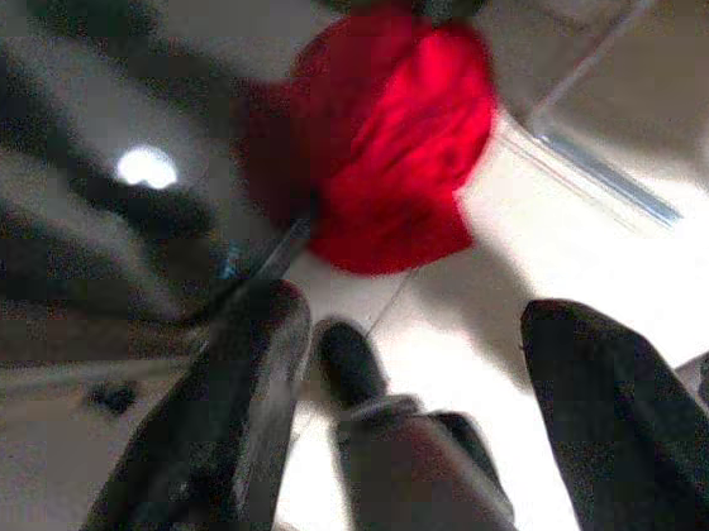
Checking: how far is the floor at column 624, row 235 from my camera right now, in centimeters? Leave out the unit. 66
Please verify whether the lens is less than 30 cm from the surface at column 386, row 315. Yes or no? No
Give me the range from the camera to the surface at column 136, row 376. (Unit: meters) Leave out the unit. 0.38
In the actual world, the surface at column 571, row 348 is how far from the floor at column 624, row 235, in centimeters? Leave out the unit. 67
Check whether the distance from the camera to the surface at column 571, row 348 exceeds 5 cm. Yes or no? Yes
